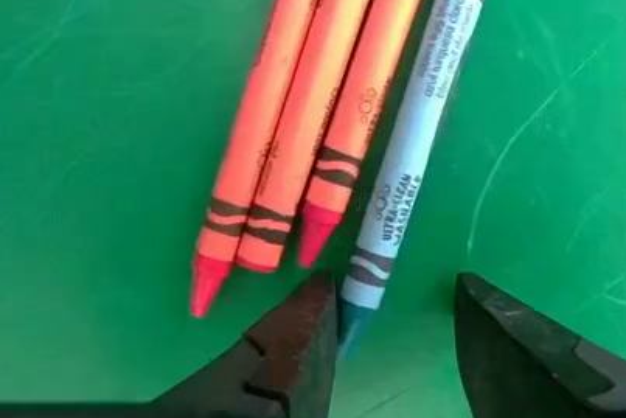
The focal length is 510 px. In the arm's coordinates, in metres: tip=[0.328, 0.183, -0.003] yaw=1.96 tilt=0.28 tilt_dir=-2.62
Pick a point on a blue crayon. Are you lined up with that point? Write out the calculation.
Blue crayon: pixel (410, 140)
Where the gripper would land: (406, 298)
Gap right in the picture: about 0.001 m
Gap up in the picture: about 0.033 m
Picture right, in the arm's axes = (cos(yaw), sin(yaw)) = (cos(1.96), sin(1.96)) = (-0.379, 0.925)
Picture up, in the arm's axes = (-sin(yaw), cos(yaw)) = (-0.925, -0.379)
Move = gap right * picture right + gap up * picture up = 0.001 * (-0.379, 0.925) + 0.033 * (-0.925, -0.379) = (-0.031, -0.012) m
Goal = tip + move = (0.328, 0.183) + (-0.031, -0.012) = (0.297, 0.171) m
Length of the move = sqrt((-0.031)^2 + (-0.012)^2) = 0.033 m
Lined up (within 0.02 m)? 0.033 >= 0.02, so no
